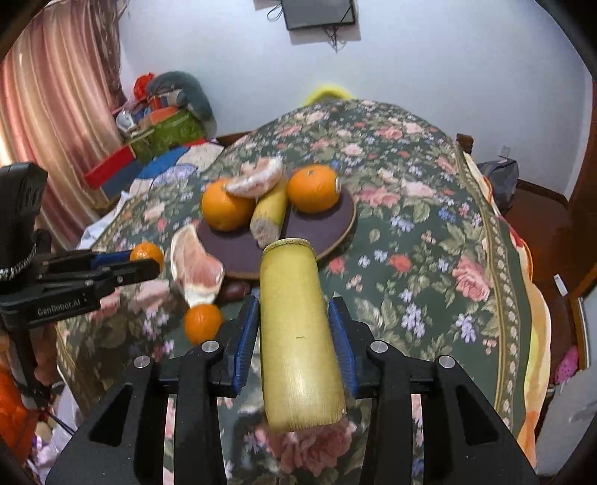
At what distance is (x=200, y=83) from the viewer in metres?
1.299

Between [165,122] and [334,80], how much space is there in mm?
1140

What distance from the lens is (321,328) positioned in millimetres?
101

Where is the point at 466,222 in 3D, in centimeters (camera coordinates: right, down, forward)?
(22.5, -3.2, 23.3)

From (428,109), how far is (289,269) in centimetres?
150.4

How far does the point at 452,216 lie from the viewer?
242 millimetres

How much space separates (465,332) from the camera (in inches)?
6.07

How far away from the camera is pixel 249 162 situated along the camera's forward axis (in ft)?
1.437

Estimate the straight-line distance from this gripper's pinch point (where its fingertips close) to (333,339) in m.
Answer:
0.035

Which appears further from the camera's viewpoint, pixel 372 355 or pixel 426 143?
pixel 426 143

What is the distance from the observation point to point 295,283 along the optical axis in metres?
0.118

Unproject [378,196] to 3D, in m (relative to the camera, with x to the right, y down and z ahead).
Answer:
(0.115, -0.068, 0.286)

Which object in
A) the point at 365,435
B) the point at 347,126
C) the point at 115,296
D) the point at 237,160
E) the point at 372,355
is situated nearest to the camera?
the point at 372,355

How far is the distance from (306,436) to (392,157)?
16.53 inches

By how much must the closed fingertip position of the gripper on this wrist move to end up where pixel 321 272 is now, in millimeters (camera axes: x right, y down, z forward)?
(26, -13, 82)

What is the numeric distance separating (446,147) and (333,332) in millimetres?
506

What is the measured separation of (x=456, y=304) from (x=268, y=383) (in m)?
0.191

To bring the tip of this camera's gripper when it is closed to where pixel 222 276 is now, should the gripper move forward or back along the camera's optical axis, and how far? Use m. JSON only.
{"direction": "forward", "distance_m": 0.068}

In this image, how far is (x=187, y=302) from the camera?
0.705 feet

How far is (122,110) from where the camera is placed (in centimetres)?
126.9

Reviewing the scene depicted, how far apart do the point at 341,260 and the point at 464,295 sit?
135 mm

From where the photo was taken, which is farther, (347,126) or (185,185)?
(347,126)

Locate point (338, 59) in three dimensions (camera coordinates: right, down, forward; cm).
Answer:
(27.5, -110.2, 99.9)

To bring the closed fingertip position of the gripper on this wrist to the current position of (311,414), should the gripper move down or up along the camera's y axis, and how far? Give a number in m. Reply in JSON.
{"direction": "down", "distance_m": 0.026}

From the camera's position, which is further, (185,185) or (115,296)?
(185,185)

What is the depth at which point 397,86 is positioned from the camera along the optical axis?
1.010m

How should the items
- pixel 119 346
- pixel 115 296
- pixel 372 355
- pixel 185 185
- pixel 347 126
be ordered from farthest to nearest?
pixel 347 126
pixel 185 185
pixel 115 296
pixel 119 346
pixel 372 355
